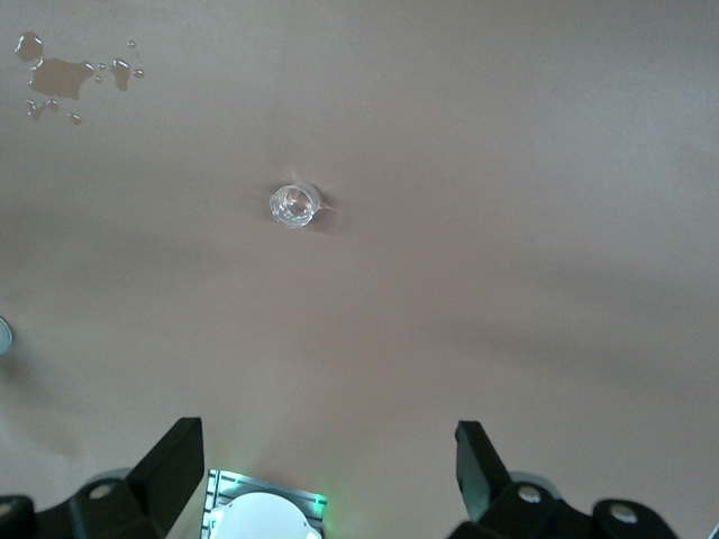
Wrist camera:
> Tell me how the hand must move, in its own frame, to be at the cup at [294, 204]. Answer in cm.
7.0 left / 9.8 up / 39.9 forward
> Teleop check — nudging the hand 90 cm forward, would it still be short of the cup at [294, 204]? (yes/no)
No
